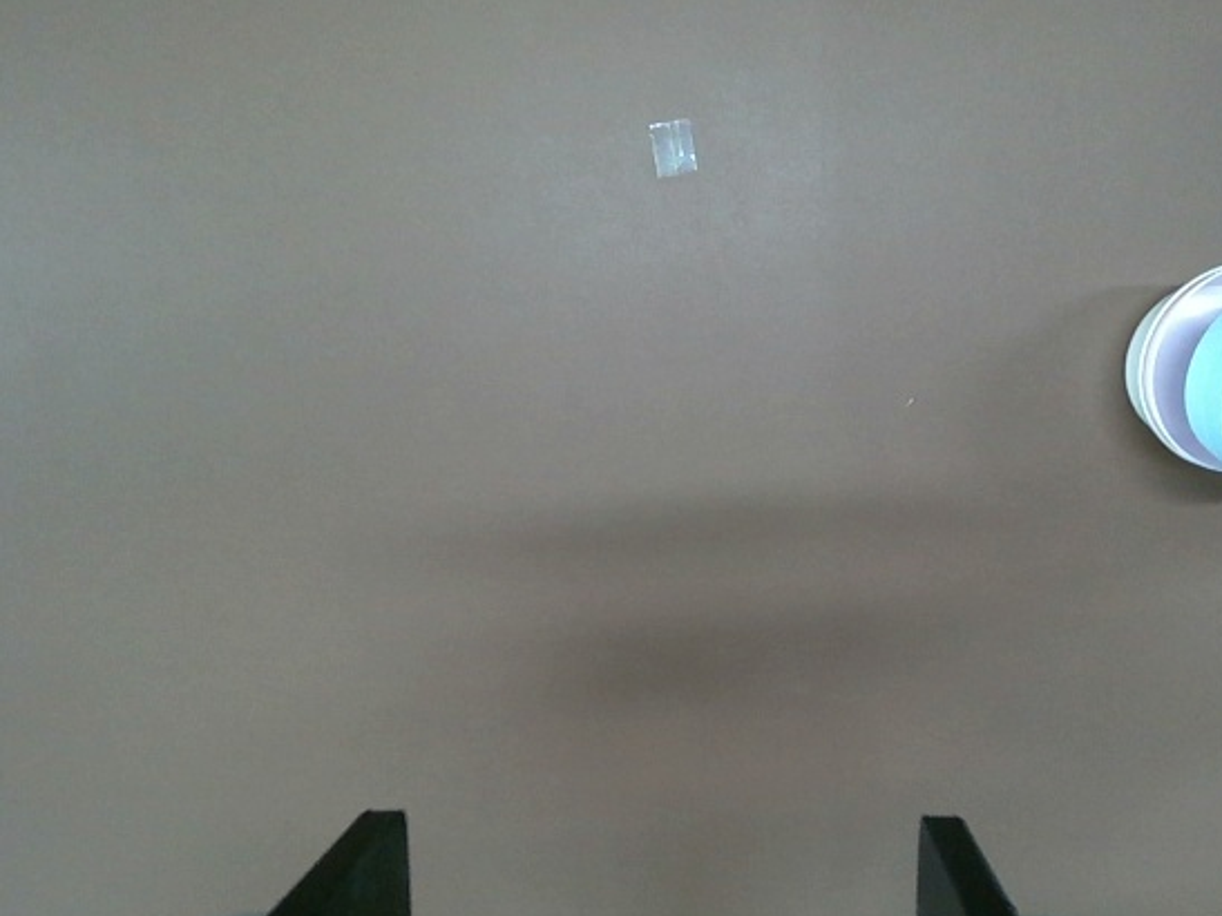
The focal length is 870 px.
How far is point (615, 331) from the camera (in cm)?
53.3
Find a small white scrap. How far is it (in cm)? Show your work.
Pixel: (673, 139)
Endpoints: (669, 121), (678, 176)
Size in pixels = sqrt((678 - 669)**2 + (176 - 121)**2) = 56 px
Real size ~ 3.2 cm
Depth = focal length * real size / size in pixels = 870 * 3.2 / 56 = 49.7 cm
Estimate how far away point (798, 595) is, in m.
0.570
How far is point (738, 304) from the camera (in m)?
0.529
